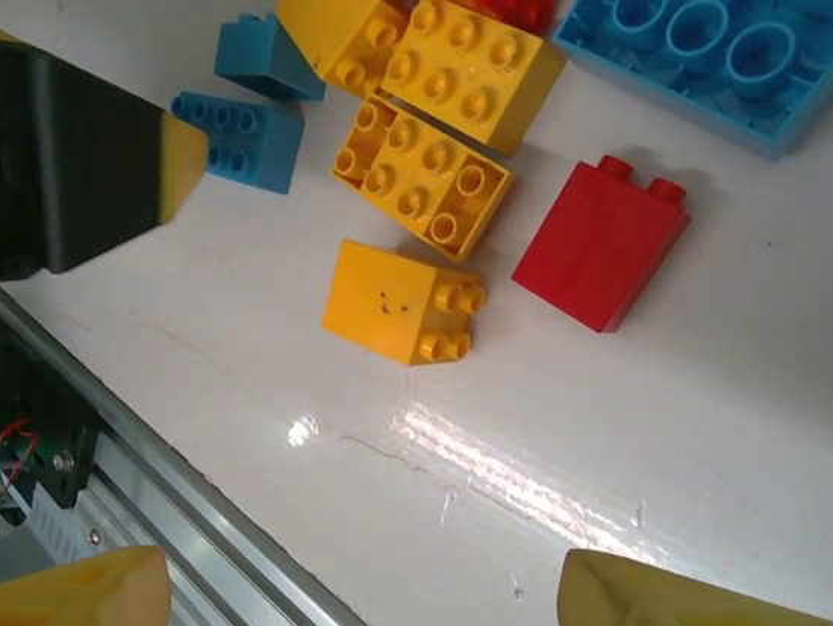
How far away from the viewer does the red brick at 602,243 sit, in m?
Approximately 0.163 m

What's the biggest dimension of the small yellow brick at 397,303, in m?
Approximately 0.050 m

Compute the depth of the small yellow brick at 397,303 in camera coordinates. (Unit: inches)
Approximately 7.3 in

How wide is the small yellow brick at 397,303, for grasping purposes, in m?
Approximately 0.032 m

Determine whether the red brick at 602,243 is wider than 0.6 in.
Yep

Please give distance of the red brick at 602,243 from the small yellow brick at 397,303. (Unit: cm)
Approximately 6.1 cm

